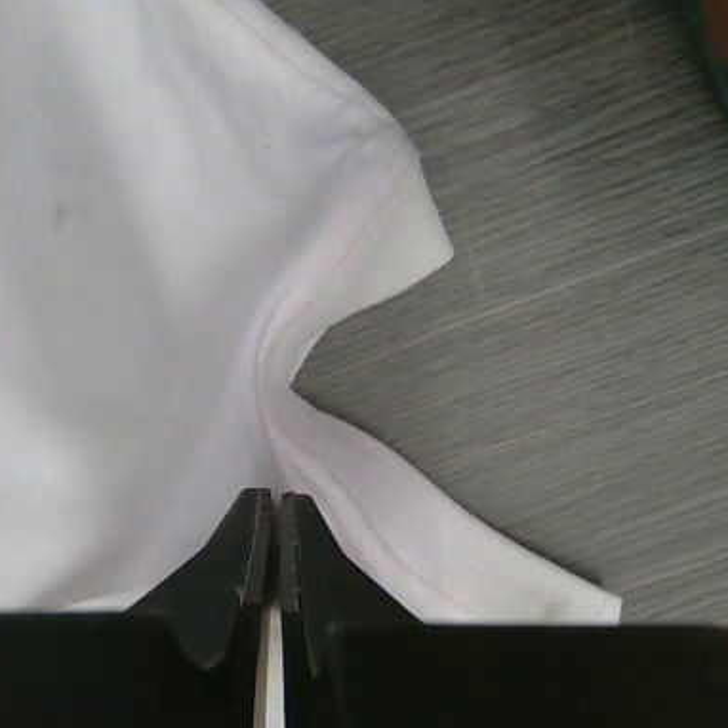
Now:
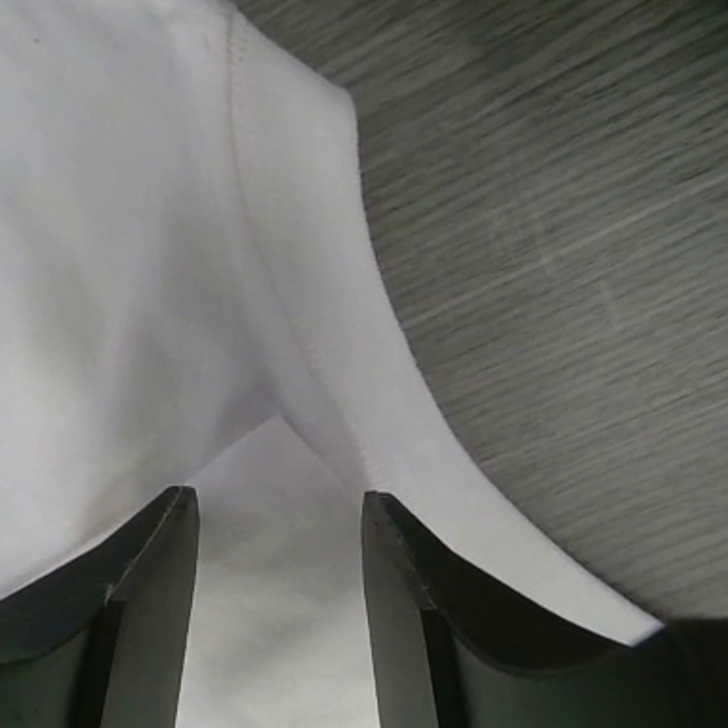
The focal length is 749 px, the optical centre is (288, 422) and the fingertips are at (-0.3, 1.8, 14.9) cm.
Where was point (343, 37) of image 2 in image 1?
[430, 88]
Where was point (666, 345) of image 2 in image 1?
[642, 362]
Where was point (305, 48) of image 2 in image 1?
[398, 93]
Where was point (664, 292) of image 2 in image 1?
[646, 320]
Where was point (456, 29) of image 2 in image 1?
[517, 96]
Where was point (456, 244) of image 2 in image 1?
[496, 266]
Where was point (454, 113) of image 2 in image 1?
[507, 162]
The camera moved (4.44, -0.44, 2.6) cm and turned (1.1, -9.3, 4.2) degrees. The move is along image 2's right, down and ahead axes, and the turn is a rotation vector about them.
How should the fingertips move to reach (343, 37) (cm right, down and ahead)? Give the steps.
Match in image 1: (430, 88)
Lens distortion: small
Without the rotation = (430, 88) rotated by (-1.1, 9.3, -4.2) degrees = (533, 77)
Disparity in x = 533 - 343 = 190 px
Pixels from centre = 533 - 288 = 245 px
Depth = (focal length × move right - pixels from centre × move ahead) / disparity = (749 × 4.44 - 245 × 2.6) / 190 = (3325.56 - 637) / 190 = 2688.56 / 190 = 14.2 cm
Right of the camera = (x - centre x) × depth / focal length = (343 - 288) × 14.2 / 749 = 1.0 cm
Down from the camera = (y - centre y) × depth / focal length = (37 - 422) × 14.2 / 749 = -7.3 cm
From the fingertips = (right, down, depth) - fingertips = (1.0, -7.3, 14.2) - (-0.3, 1.8, 14.9) = (1.3, -9.1, -0.7) cm
Between the fingers? no
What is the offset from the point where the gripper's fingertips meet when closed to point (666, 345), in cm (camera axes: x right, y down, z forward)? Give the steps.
Match in image 1: (642, 362)
Lens distortion: small
Without the rotation = (642, 362) rotated by (-1.1, 9.3, -4.2) degrees = (798, 338)
Disparity in x = 798 - 666 = 132 px
Pixels from centre = 798 - 288 = 510 px
Depth = (focal length × move right - pixels from centre × move ahead) / disparity = (749 × 4.44 - 510 × 2.6) / 132 = (3325.56 - 1326) / 132 = 1999.56 / 132 = 15.1 cm
Right of the camera = (x - centre x) × depth / focal length = (666 - 288) × 15.1 / 749 = 7.6 cm
Down from the camera = (y - centre y) × depth / focal length = (345 - 422) × 15.1 / 749 = -1.6 cm
From the fingertips = (right, down, depth) - fingertips = (7.6, -1.6, 15.1) - (-0.3, 1.8, 14.9) = (7.9, -3.4, 0.2) cm
Between the fingers? no
